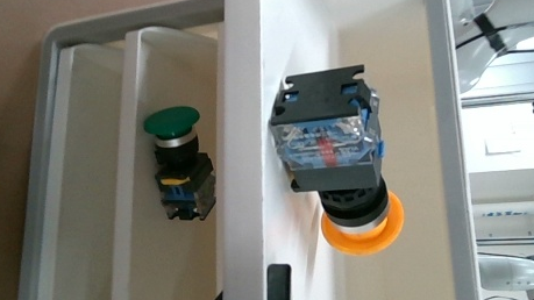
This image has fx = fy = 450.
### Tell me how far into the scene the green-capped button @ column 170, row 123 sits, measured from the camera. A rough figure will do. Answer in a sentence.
The green-capped button @ column 170, row 123 lies at roughly 31 cm from the camera.

